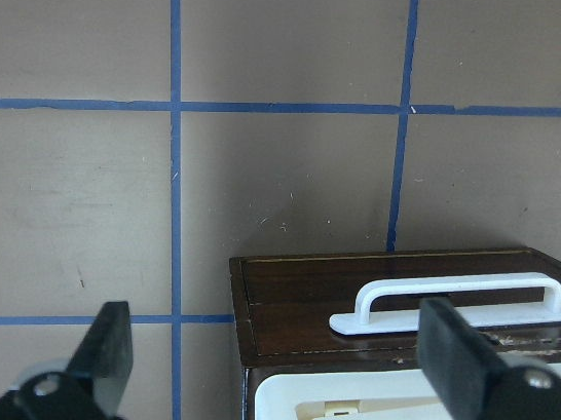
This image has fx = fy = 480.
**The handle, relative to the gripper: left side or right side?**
right

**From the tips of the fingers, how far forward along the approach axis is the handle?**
around 9.5 inches

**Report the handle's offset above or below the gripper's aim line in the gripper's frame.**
down: 4.7 inches

